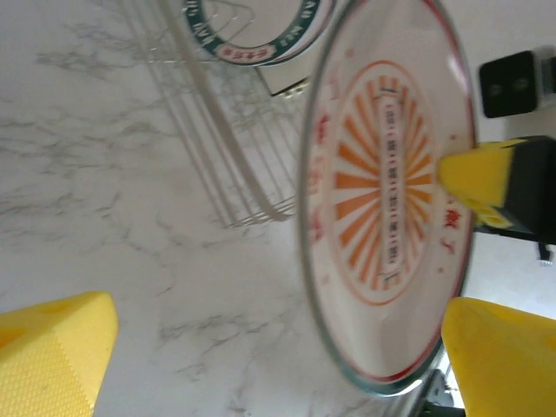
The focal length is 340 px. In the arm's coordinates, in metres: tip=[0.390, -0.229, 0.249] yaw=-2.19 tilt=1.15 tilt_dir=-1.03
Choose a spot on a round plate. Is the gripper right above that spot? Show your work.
Round plate: pixel (385, 236)
Going straight down, the gripper lands at: (71, 350)
Error right in the picture ≈ 0.071 m
Error up in the picture ≈ 0.045 m
Picture right, in the arm's axes = (cos(yaw), sin(yaw)) = (cos(-2.19), sin(-2.19)) = (-0.580, -0.814)
Picture up, in the arm's axes = (-sin(yaw), cos(yaw)) = (0.814, -0.580)
Move = error right × picture right + error up × picture up = 0.071 × (-0.580, -0.814) + 0.045 × (0.814, -0.580) = (-0.005, -0.084) m
Target = tip + move = (0.390, -0.229) + (-0.005, -0.084) = (0.385, -0.313) m
Distance to move = √((-0.005)² + (-0.084)²) = 0.084 m
Lined up (within 0.02 m)? 0.084 ≥ 0.02, so no
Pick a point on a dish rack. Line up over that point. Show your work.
Dish rack: pixel (211, 108)
Going straight down, the gripper lands at: (71, 350)
Error right in the picture ≈ 0.033 m
Error up in the picture ≈ 0.184 m
Picture right, in the arm's axes = (cos(yaw), sin(yaw)) = (cos(-2.19), sin(-2.19)) = (-0.580, -0.814)
Picture up, in the arm's axes = (-sin(yaw), cos(yaw)) = (0.814, -0.580)
Move = error right × picture right + error up × picture up = 0.033 × (-0.580, -0.814) + 0.184 × (0.814, -0.580) = (0.131, -0.134) m
Target = tip + move = (0.390, -0.229) + (0.131, -0.134) = (0.521, -0.363) m
Distance to move = √(0.131² + (-0.134)²) = 0.187 m
Lined up before the move (within 0.02 m)? 0.187 ≥ 0.02, so no
